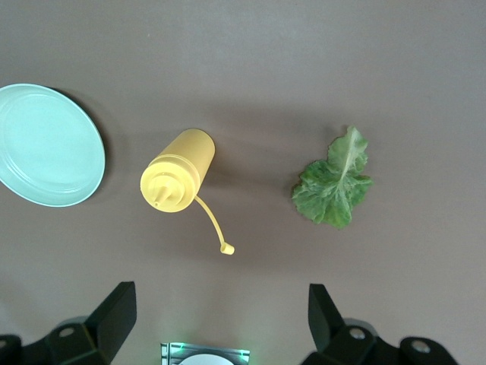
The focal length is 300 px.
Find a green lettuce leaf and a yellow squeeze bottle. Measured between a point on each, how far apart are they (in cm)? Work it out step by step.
Green lettuce leaf: pixel (326, 195), depth ≈ 47.8 cm
Yellow squeeze bottle: pixel (171, 182), depth ≈ 31.3 cm
Gap across the image ≈ 21.3 cm
Depth gap = 47.8 - 31.3 = 16.5 cm
Total distance = sqrt(gap across the image^2 + depth gap^2) = sqrt(21.3^2 + 16.5^2) = 26.9 cm
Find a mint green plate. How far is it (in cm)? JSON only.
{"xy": [51, 144], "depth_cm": 47.4}
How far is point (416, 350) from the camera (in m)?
0.094
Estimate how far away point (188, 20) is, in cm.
40.5
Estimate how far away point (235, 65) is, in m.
0.424
